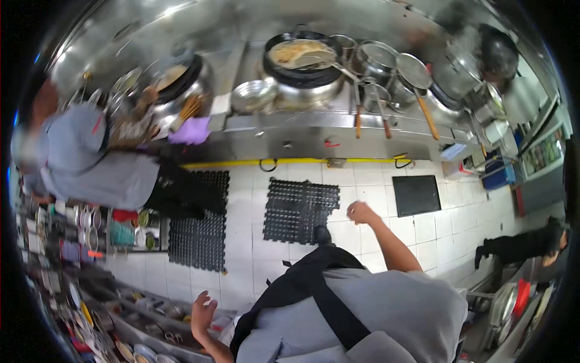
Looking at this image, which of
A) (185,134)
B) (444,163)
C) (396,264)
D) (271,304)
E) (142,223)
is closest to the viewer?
(271,304)

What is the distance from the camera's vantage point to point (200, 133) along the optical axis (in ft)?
2.717

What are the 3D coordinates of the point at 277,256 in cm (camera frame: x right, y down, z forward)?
(-12.8, 57.5, 132.4)

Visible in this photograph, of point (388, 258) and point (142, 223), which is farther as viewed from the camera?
point (142, 223)

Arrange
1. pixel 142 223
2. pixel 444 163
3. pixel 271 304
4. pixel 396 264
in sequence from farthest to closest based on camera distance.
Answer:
pixel 444 163 > pixel 142 223 > pixel 396 264 > pixel 271 304

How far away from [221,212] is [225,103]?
89.0 cm

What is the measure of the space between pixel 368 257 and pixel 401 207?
0.543 metres

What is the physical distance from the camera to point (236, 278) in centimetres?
125.5

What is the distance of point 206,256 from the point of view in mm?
1281

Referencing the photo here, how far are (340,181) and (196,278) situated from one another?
4.824 feet

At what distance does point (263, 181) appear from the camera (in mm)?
1505

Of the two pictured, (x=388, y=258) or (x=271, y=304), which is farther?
(x=388, y=258)

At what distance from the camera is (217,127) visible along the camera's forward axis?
2.660ft

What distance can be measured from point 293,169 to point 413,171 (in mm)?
1187

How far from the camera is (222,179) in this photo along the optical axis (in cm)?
148.0

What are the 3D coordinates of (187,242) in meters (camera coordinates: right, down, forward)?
(-0.887, 0.509, 1.294)

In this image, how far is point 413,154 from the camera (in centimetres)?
157.5

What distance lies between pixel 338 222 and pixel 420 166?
1.103m

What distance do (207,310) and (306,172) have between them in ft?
4.197

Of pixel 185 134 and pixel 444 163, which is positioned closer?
pixel 185 134

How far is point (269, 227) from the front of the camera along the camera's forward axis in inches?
54.81

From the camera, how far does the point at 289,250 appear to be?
1.350m

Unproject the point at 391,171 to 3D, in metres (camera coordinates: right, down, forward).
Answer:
(0.886, -0.089, 1.541)
